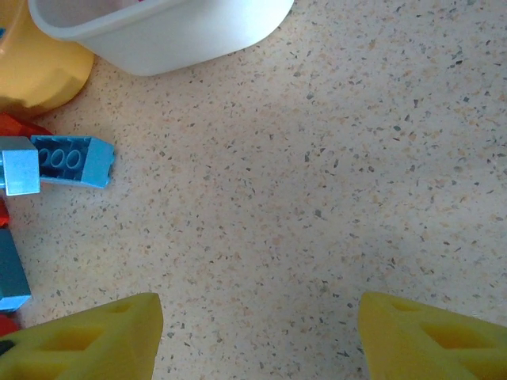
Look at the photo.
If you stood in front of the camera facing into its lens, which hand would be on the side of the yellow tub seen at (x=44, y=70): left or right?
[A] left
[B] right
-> B
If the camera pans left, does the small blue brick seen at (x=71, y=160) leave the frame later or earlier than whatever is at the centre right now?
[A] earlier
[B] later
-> B
